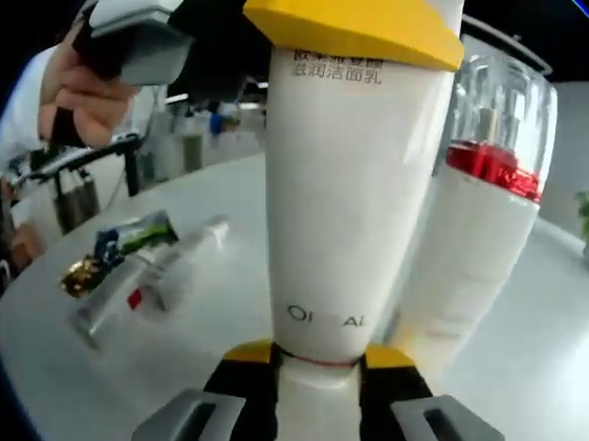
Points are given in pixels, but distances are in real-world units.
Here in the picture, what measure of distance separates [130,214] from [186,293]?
0.250 metres

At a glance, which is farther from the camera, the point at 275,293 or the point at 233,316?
the point at 233,316

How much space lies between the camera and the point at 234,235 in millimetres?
252

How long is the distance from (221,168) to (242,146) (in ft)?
6.607

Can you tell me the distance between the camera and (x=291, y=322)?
7.5 cm

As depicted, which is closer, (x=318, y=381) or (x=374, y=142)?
(x=374, y=142)

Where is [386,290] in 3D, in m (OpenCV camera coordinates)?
(0.029, 0.023, 0.065)

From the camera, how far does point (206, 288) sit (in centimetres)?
16.7

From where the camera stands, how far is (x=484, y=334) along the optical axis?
11.4 centimetres

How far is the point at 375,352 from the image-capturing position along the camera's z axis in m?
0.083

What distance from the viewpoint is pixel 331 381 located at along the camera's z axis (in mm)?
88

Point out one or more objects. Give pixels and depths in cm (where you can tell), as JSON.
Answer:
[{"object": "white table", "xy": [559, 367]}, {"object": "white bottle", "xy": [475, 241], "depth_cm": 5.6}, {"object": "white tube", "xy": [344, 200], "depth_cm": 5.2}]

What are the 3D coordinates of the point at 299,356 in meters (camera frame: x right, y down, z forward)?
(0.001, 0.058, 0.082)

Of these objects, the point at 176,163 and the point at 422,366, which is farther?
the point at 176,163

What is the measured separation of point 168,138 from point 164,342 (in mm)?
3368

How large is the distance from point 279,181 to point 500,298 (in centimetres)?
25.8

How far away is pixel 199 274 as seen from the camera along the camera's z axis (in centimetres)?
18.2

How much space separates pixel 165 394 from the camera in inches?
3.16
